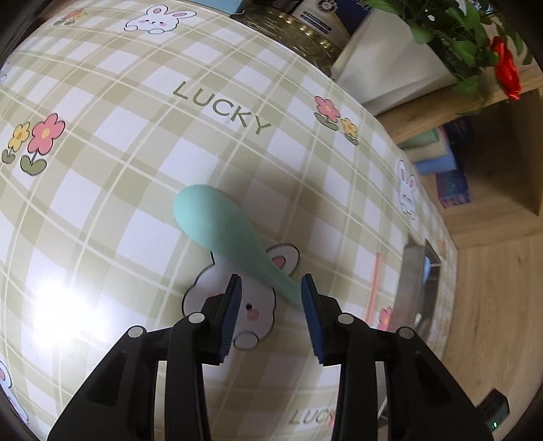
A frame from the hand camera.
Give me the range from the camera to the spot at (x=379, y=212). Tell me briefly.

About 9.5 inches from the camera.

Estimate how far from the lens the spot at (x=362, y=117) is. Tell me briefly.

Depth: 10.4 inches.

If you stretched a string from the spot at (x=286, y=273) straight to the spot at (x=162, y=226), how long would it be? Tell me briefly.

Best guess: 3.9 inches.

How far does the spot at (x=112, y=330) lie from the point of view of this shot? Tell me briefly.

3.7 inches, roughly.

need distance the spot at (x=112, y=330) to the spot at (x=362, y=117)
Tell me briefly.

Estimated: 14.8 inches.

I want to know how far the spot at (x=390, y=355) is from the camera. Tell me briefly.

It's roughly 2.3 inches from the lens.

